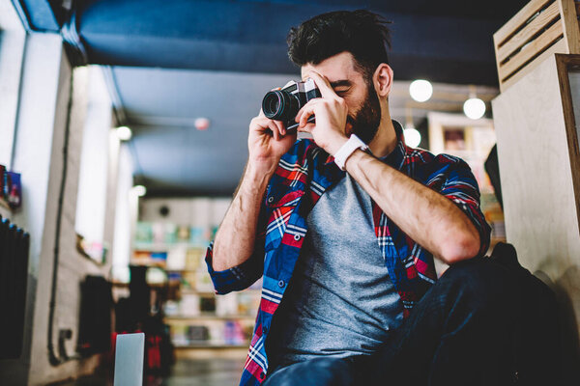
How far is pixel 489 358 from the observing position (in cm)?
75

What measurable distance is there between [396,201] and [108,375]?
3.62 meters

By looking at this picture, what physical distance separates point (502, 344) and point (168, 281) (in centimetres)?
707

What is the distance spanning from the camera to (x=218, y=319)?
24.7ft

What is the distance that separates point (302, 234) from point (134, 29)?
2664 millimetres

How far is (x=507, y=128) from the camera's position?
4.32 feet

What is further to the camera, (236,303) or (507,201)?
(236,303)

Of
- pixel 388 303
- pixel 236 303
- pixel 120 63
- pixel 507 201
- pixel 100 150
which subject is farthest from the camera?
pixel 236 303

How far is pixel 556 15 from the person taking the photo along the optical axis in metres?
1.24

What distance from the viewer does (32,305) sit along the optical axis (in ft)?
8.91

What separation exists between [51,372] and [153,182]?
16.8 feet

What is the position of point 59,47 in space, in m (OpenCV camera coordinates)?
(-1.41, -0.89, 3.03)

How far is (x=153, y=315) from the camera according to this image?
473 centimetres

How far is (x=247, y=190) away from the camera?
1.11 meters

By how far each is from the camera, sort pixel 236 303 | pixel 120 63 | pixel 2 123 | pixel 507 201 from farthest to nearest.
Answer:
pixel 236 303 > pixel 120 63 > pixel 2 123 > pixel 507 201

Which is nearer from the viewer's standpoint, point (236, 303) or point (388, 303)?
point (388, 303)

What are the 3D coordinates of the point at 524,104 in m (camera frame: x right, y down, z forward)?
(0.59, -0.22, 1.23)

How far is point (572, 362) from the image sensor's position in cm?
100

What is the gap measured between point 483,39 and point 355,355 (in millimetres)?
3247

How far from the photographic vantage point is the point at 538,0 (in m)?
1.32

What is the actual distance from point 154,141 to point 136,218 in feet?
6.80

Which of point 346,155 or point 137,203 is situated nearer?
point 346,155

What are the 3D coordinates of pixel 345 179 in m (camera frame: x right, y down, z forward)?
(0.13, -0.03, 1.13)
